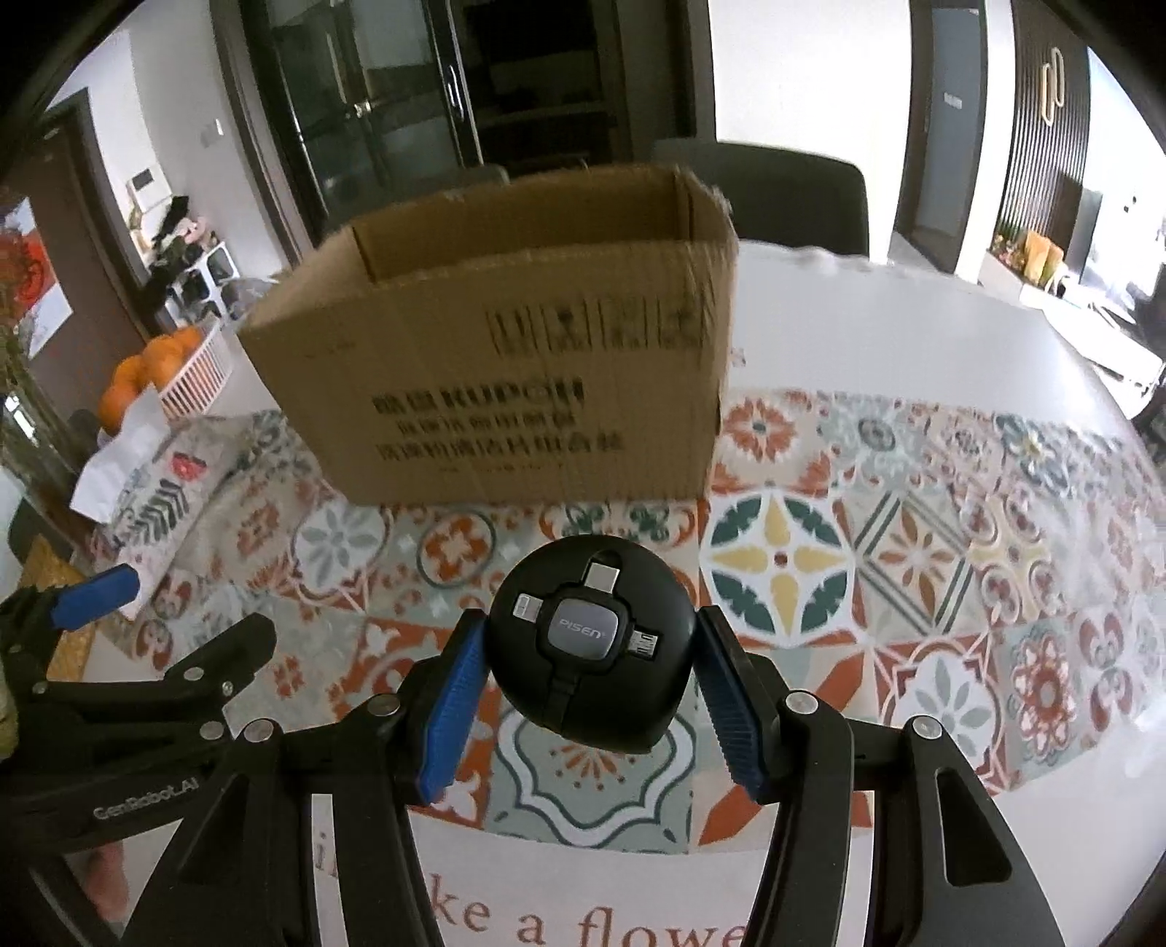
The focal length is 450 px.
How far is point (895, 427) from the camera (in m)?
0.27
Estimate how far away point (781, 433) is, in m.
0.28
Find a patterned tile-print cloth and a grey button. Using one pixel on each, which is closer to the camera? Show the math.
Patterned tile-print cloth: pixel (961, 567), depth ≈ 20.0 cm
Grey button: pixel (584, 629), depth ≈ 10.1 cm
Compare the depths: 10.1 < 20.0
Closer to the camera: grey button
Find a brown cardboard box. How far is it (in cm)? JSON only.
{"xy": [532, 336], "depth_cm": 16.7}
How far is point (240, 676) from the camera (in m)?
0.10
